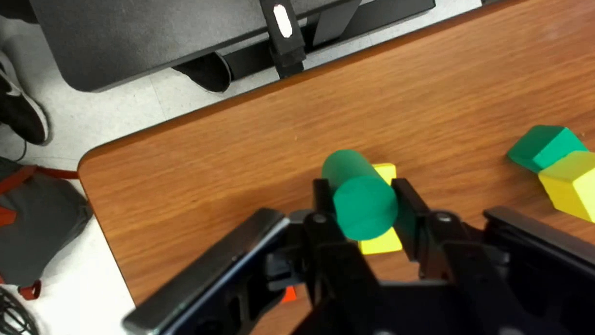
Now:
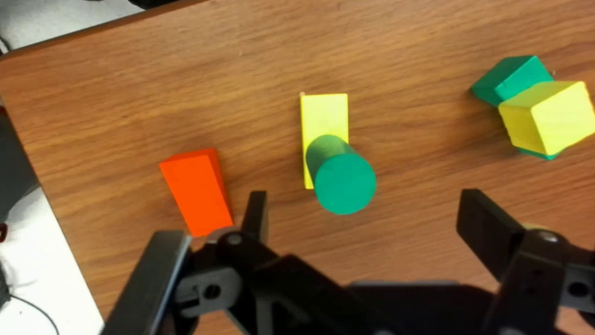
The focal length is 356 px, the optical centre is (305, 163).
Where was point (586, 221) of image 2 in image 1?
out of view
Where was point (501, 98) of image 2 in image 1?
[539, 167]
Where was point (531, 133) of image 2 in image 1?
[575, 202]
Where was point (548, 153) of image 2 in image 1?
[593, 220]
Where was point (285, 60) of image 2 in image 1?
[336, 141]
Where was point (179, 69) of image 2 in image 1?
[242, 155]
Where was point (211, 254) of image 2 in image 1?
on the gripper
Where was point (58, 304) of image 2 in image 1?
out of view
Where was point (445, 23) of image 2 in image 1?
[478, 98]
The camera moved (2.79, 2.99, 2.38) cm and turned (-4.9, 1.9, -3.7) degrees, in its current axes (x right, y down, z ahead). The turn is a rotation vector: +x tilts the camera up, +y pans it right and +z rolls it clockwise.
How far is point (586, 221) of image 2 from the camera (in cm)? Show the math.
In image 1: out of view, so can't triangulate
Estimated depth ~ 25.8 cm
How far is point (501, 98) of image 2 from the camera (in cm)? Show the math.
In image 1: (539, 167)
Lens distortion: small
Without the rotation = (539, 167) rotated by (4.9, -1.9, 3.7) degrees = (523, 151)
Parallax in y = 151 - 98 = 53 px
Pixels from centre = 151 - 163 = -12 px
Depth = (focal length * move down - pixels from centre * move ahead) / parallax = (356 * 2.99 - (-12) * 2.38) / 53 = (1064.44 - (-28.56)) / 53 = 1093 / 53 = 20.6 cm
